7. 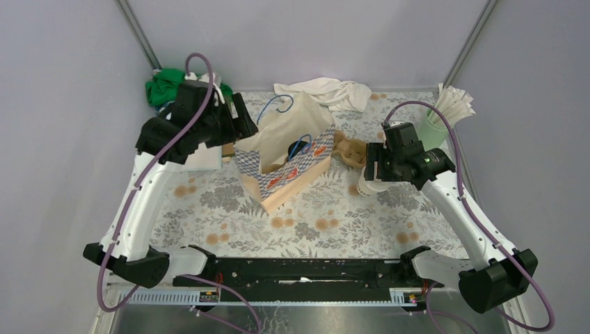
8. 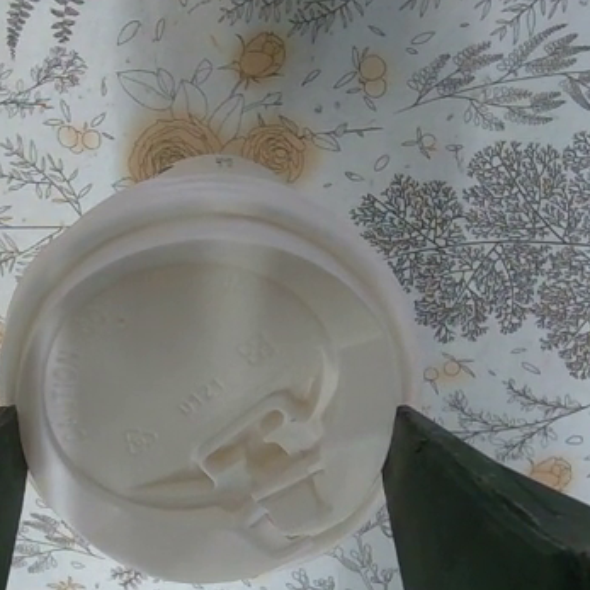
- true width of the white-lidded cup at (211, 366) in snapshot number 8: 0.08 meters
